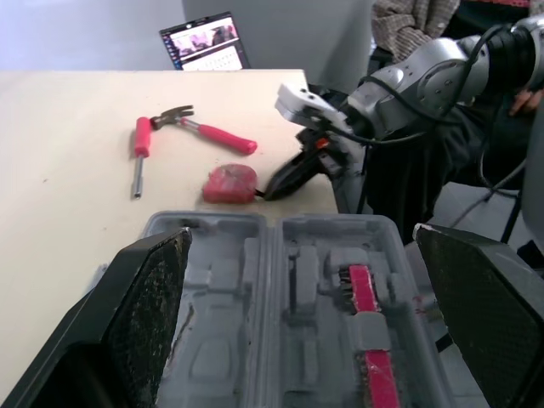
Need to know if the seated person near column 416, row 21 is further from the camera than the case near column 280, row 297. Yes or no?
Yes.
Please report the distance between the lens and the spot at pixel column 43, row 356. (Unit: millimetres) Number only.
55
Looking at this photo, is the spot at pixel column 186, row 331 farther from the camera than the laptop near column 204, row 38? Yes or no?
No.
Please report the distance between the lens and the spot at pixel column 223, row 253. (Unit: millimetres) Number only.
302
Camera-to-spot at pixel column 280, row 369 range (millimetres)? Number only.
227
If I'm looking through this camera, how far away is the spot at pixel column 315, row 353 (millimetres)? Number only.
242
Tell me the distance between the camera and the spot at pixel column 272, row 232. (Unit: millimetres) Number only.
316
